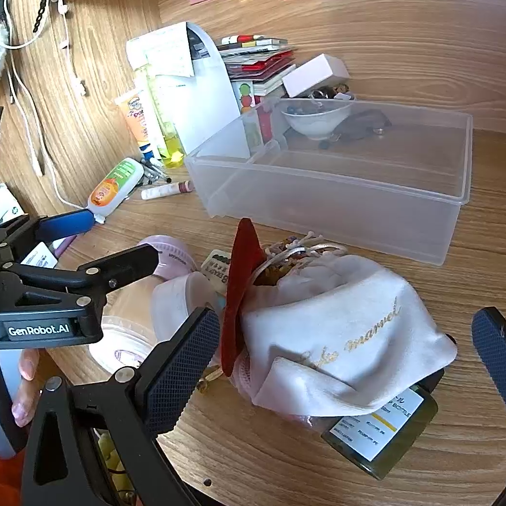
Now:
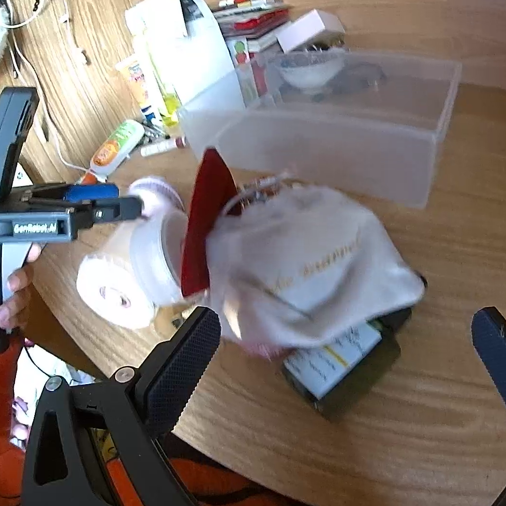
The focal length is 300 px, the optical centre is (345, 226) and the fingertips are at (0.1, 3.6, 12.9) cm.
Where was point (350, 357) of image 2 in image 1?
[396, 421]
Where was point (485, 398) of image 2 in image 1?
out of view
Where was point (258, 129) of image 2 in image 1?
[269, 183]
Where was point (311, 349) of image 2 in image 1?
[359, 417]
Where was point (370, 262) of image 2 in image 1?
[410, 332]
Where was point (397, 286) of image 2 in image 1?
[435, 351]
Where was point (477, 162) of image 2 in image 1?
[485, 214]
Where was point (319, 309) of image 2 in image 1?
[363, 379]
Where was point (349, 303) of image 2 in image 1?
[395, 373]
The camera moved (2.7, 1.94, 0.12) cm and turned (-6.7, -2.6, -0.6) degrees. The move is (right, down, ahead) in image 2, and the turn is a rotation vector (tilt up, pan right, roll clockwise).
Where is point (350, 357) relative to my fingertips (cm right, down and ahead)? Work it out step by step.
Same point in image 1: (396, 421)
Lens distortion: too large to triangulate
Depth by eye ≈ 12.6 cm
Right of the camera ≈ 0.2 cm
Down from the camera ≈ 5.9 cm
From the fingertips = (right, down, depth) − fingertips = (0.2, 5.9, 12.6) − (0.1, 3.6, 12.9) = (0.1, 2.3, -0.3) cm
Between the fingers? no
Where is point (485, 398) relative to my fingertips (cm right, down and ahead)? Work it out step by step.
Same point in image 1: out of view, so can't triangulate
Depth by eye ≈ 13.5 cm
Right of the camera ≈ 7.9 cm
Down from the camera ≈ 9.7 cm
From the fingertips = (right, down, depth) − fingertips = (7.9, 9.7, 13.5) − (0.1, 3.6, 12.9) = (7.8, 6.1, 0.6) cm
Between the fingers? no
